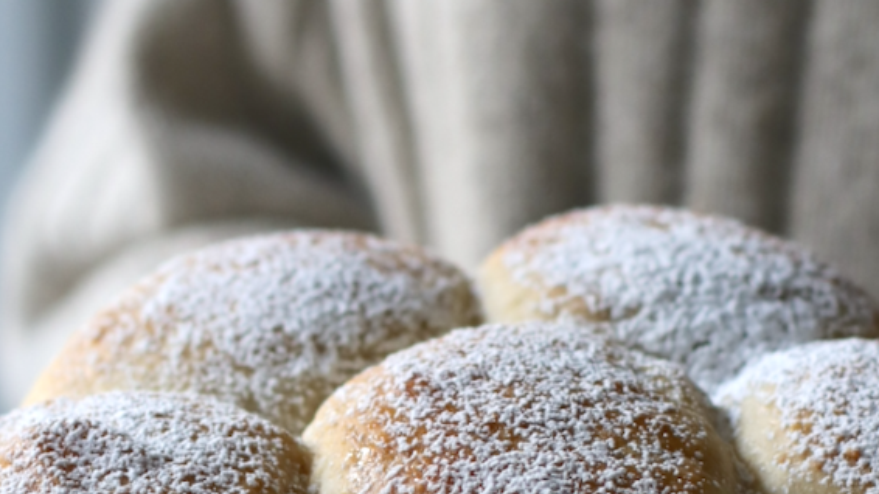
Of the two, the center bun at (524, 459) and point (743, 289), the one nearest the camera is the center bun at (524, 459).
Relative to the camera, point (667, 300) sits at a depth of 54.6 centimetres.
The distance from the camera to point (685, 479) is 48.0 centimetres.
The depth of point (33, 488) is 46.9 centimetres.
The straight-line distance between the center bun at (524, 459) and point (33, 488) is 9.6 centimetres.
